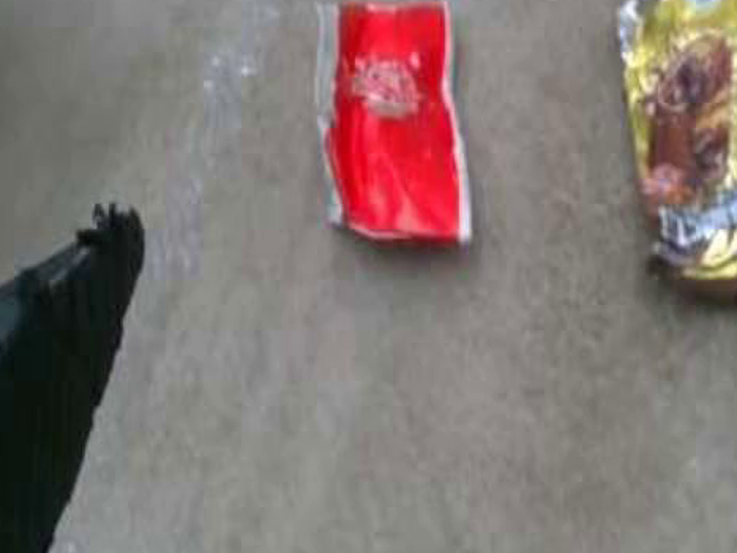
(1) Of the two, the red wrapper near (x=396, y=120) and point (x=172, y=187), which one is farther back? Reply in plain English.
Solution: Measured from the camera, the farther of the red wrapper near (x=396, y=120) and point (x=172, y=187) is point (x=172, y=187).
(2) Tell me if point (x=161, y=542) is nearer to the camera than 8 inches. (yes/no)
Solution: No.
(3) How far into the scene is the yellow-brown wrapper near (x=696, y=116), counting from the camera? Reply in plain English.
Solution: The camera sees the yellow-brown wrapper near (x=696, y=116) at a depth of 17.2 inches.
(4) Where along the depth axis is point (x=67, y=403), counting from the camera? Reply in plain English.
Solution: Point (x=67, y=403) sits 4.0 inches from the camera.
(5) Find the depth of point (x=444, y=86). Reply in plain English.
Solution: Seen from the camera, point (x=444, y=86) lies at a depth of 19.4 inches.
(6) Which is closer: point (x=568, y=269), point (x=448, y=27)? Reply in plain English.
Solution: Depth-wise, of point (x=568, y=269) and point (x=448, y=27), the nearer is point (x=568, y=269).
(7) What's the distance to point (x=603, y=147) from the camera position? Reply in plain English.
Solution: In this image, the depth of point (x=603, y=147) is roughly 17.9 inches.
(8) Please give distance of point (x=444, y=86) from the yellow-brown wrapper near (x=696, y=116). Reply in plain English.
Solution: Going straight from point (x=444, y=86) to the yellow-brown wrapper near (x=696, y=116) covers 6.0 inches.
